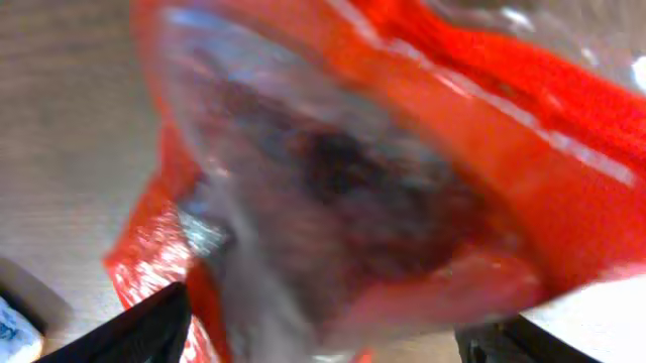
- Give the straight-line distance between the bag at pixel (404, 151) and the tool tip.
- Approximately 5.0 cm.
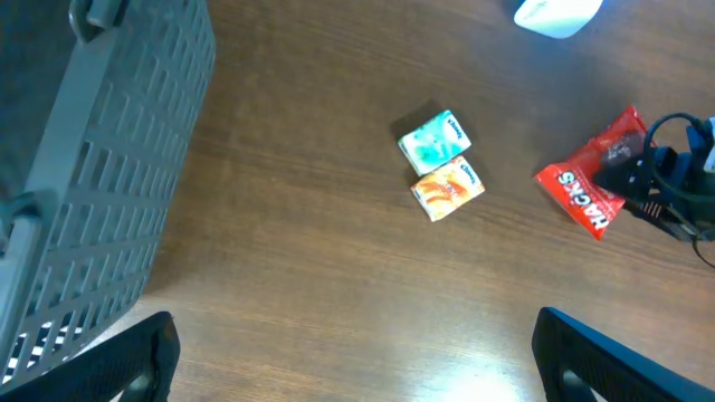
- Give the straight-line distance between the grey slatted basket at pixel (102, 168) and the tool tip.
- Approximately 22.5 cm.
